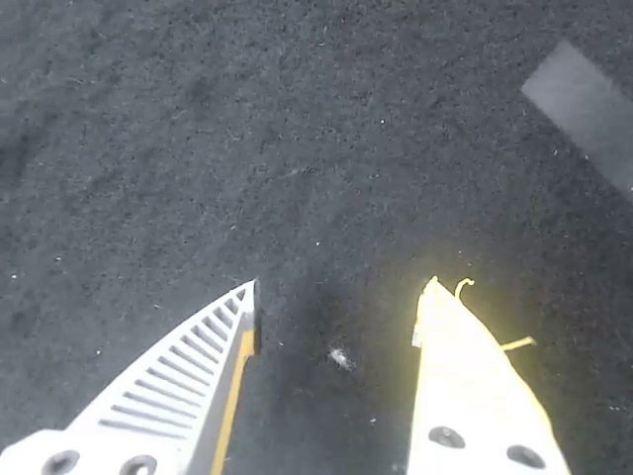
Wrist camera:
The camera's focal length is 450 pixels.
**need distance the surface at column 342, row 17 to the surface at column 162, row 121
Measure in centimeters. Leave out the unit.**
7.9

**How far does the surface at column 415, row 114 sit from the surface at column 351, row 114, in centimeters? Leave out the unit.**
2.3

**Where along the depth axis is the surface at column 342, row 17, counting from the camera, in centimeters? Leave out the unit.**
17.4

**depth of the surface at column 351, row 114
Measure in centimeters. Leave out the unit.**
16.4

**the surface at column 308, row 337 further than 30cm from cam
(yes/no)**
no

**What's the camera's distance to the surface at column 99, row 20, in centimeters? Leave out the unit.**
17.2

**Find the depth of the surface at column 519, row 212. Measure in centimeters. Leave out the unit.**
15.6

